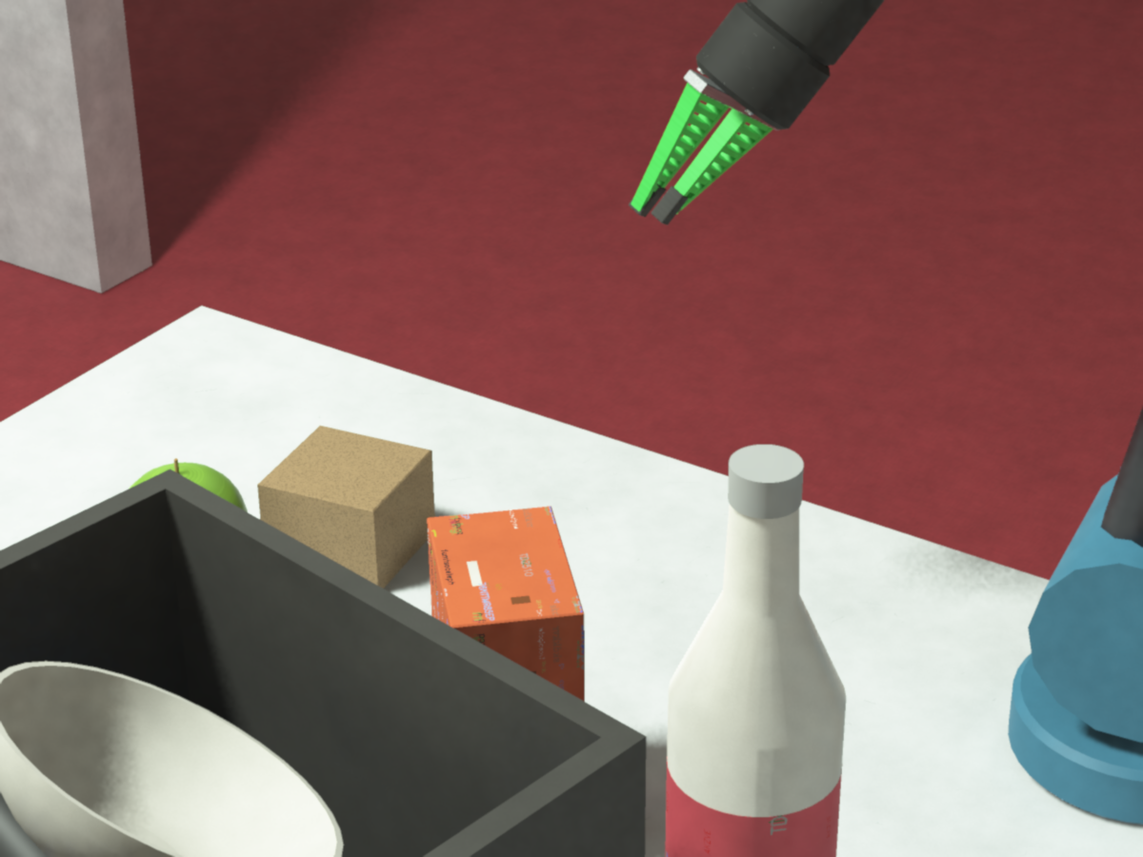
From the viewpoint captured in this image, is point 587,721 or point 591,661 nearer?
point 587,721

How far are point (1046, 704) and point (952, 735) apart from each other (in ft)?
0.196

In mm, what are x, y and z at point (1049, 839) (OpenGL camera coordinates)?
(245, -211, -1190)

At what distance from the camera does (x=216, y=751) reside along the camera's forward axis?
100.1 centimetres

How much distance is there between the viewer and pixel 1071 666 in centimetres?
118.0

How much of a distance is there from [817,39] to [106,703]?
49.1cm

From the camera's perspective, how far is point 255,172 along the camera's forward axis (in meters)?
3.598

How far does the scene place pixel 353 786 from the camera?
1.057 meters

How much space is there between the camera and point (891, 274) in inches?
128.89

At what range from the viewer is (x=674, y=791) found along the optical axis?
0.999 metres

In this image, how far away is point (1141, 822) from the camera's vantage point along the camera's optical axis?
3.918 ft

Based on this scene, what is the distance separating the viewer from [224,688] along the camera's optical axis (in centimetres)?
110.8

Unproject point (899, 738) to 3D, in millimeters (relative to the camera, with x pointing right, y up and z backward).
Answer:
(179, -169, -1264)

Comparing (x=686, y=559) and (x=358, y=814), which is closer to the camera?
(x=358, y=814)

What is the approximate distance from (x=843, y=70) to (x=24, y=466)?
2.639 meters

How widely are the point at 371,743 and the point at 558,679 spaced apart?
0.382ft

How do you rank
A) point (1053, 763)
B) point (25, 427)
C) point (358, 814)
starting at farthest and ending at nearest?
point (25, 427) → point (1053, 763) → point (358, 814)
